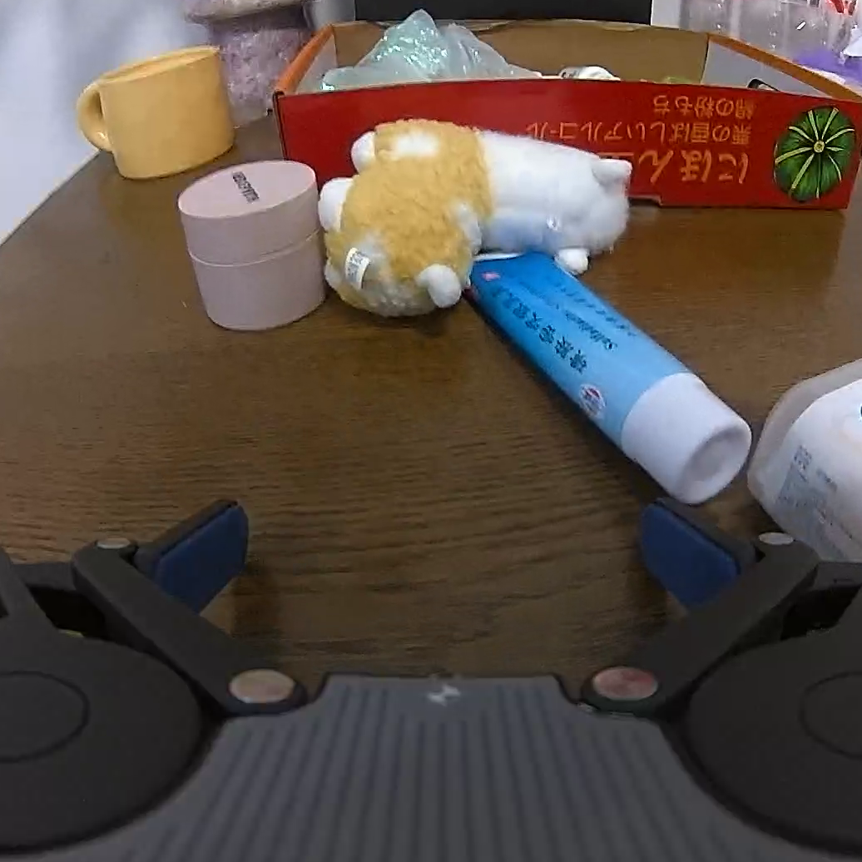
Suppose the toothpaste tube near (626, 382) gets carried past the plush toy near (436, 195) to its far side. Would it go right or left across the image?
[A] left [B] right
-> [A]
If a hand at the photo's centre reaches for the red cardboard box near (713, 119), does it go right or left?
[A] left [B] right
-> [B]
